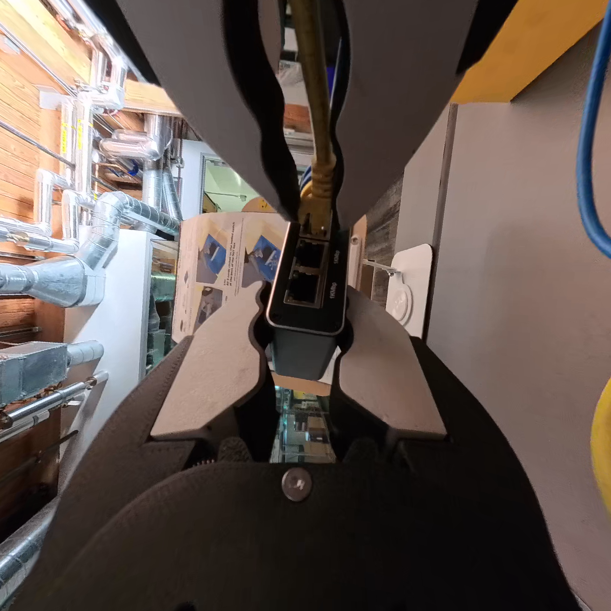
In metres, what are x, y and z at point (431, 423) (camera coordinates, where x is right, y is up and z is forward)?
(0.031, -0.030, 0.064)

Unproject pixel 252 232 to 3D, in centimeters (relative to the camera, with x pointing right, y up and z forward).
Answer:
(-9.6, 13.3, 46.8)

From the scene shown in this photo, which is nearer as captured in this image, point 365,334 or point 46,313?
point 365,334

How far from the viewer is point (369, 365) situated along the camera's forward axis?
0.265 ft

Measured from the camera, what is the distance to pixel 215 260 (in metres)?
0.498

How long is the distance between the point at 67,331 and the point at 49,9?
106.27 inches

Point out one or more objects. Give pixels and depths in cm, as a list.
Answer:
- white stand (410, 291): 48.4 cm
- yellow bin (529, 49): 23.5 cm
- black switch (305, 347): 9.8 cm

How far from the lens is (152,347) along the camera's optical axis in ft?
11.587

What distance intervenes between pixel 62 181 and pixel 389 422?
3324 mm

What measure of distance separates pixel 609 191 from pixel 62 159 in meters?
3.322

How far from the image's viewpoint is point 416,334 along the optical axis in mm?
450

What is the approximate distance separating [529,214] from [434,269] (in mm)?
166

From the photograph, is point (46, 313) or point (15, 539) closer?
point (15, 539)

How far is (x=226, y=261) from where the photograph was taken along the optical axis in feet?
1.596

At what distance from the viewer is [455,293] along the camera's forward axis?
1.193ft

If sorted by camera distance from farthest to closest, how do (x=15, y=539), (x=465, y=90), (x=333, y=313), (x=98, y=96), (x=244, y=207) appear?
(x=98, y=96) > (x=15, y=539) > (x=244, y=207) > (x=465, y=90) > (x=333, y=313)

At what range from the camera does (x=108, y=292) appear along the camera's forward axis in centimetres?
261.1

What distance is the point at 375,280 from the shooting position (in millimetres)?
2799
